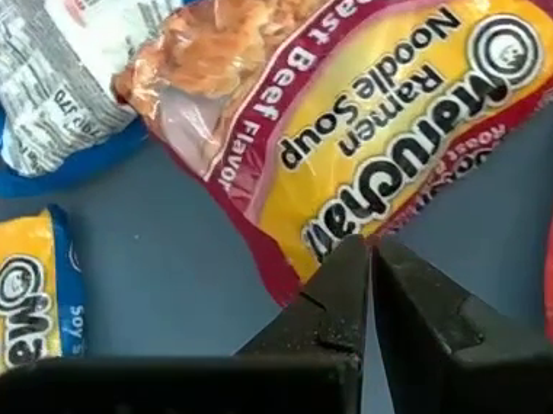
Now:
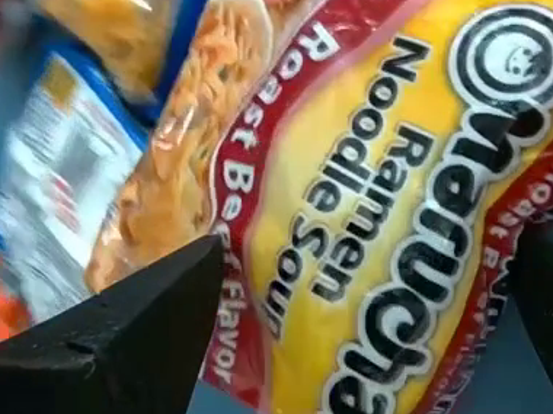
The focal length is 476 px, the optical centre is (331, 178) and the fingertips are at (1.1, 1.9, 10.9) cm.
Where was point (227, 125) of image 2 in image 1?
[304, 20]
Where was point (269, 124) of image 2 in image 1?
[339, 31]
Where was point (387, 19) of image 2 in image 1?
out of view
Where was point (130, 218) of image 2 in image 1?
[176, 46]
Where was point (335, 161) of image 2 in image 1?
[377, 68]
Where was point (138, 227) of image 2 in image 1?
[184, 56]
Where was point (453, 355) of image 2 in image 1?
[399, 213]
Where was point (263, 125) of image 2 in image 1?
[335, 31]
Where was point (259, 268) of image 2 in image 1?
[300, 118]
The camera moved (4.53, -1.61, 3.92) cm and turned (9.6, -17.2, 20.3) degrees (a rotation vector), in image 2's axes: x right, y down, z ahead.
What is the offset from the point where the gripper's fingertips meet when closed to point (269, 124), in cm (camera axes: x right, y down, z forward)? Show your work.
Match in image 1: (339, 31)
Lens distortion: small
With the camera's turn undone = (339, 31) rotated by (-9.6, 17.2, -20.3) degrees = (442, 91)
Parallax in x = 442 − 269 = 173 px
Pixels from centre = 442 − 331 = 111 px
Depth = (focal length × move right − pixels from centre × move ahead) ÷ parallax = (476 × 4.53 − 111 × 3.92) ÷ 173 = (2156.28 − 435.12) ÷ 173 = 1721.16 ÷ 173 = 9.9 cm
Right of the camera = (x − centre x) × depth ÷ focal length = (269 − 331) × 9.9 ÷ 476 = -1.3 cm
Down from the camera = (y − centre y) × depth ÷ focal length = (124 − 178) × 9.9 ÷ 476 = -1.1 cm
Offset = (right, down, depth) − fingertips = (-1.3, -1.1, 9.9) − (1.1, 1.9, 10.9) = (-2.4, -3.0, -1.0) cm
Between the fingers? no
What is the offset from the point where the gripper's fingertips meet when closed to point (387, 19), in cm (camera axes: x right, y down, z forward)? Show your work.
Match in image 1: out of view, so can't triangulate
Depth ≈ 9.8 cm
Right of the camera = (x − centre x) × depth ÷ focal length = (387 − 331) × 9.8 ÷ 476 = 1.2 cm
Down from the camera = (y − centre y) × depth ÷ focal length = (19 − 178) × 9.8 ÷ 476 = -3.3 cm
Offset = (right, down, depth) − fingertips = (1.2, -3.3, 9.8) − (1.1, 1.9, 10.9) = (0.1, -5.2, -1.1) cm
Between the fingers? no
